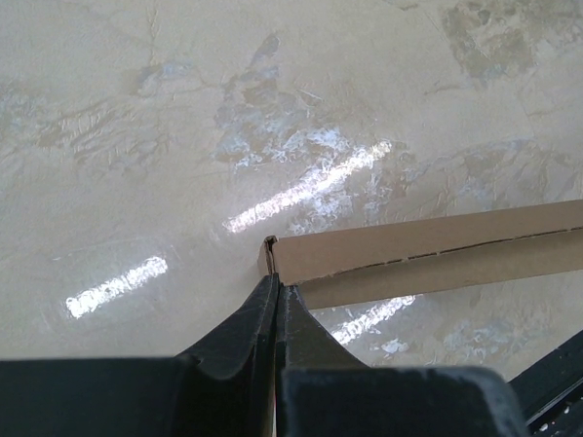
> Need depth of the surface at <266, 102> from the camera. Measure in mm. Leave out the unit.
304
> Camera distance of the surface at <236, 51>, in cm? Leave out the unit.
30.8
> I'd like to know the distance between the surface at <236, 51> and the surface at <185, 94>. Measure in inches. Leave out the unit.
2.2
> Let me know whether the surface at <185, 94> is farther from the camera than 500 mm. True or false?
false
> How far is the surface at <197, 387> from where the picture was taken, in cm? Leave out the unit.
4.0
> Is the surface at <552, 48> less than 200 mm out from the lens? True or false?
false
